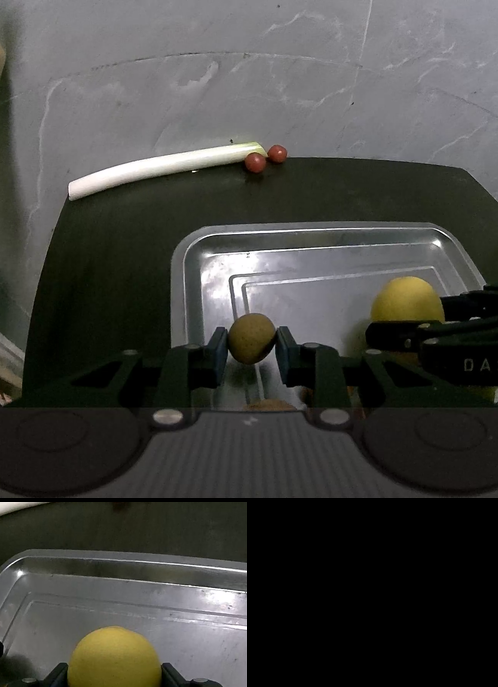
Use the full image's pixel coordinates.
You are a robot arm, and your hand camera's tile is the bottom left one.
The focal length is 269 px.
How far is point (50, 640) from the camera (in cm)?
21.3
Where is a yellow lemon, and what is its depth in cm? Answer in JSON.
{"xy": [115, 680], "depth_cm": 12.0}
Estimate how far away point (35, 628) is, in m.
0.224
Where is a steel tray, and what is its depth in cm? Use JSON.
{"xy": [184, 572], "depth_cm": 20.7}
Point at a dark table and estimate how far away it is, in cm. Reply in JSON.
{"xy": [218, 530], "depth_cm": 24.5}
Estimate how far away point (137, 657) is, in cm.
12.5
